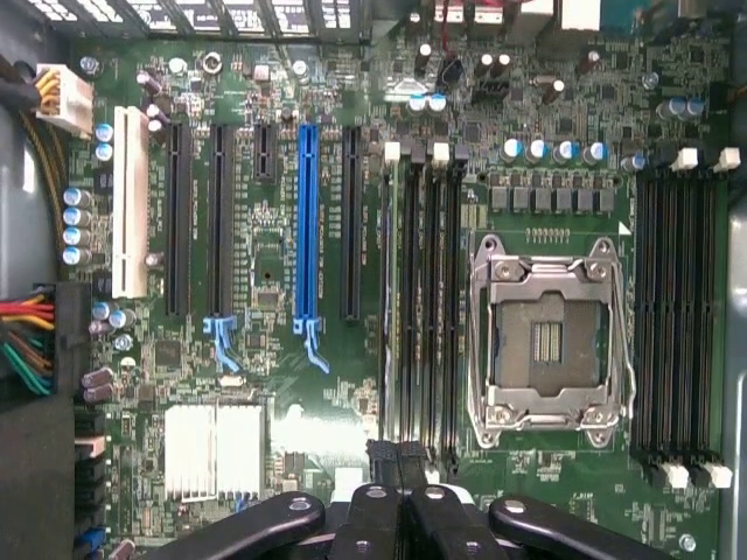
If the robot exchanged the positions of the heatsink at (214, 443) and the CPU socket, would the heatsink appear on the left or right of the CPU socket?
=> right
If the CPU socket were nudged toward the picture's centre line, which way would it travel, right or left?
=> left
If the image were flipped top to bottom before planning, on which side, left or right, would the heatsink appear?
=> left
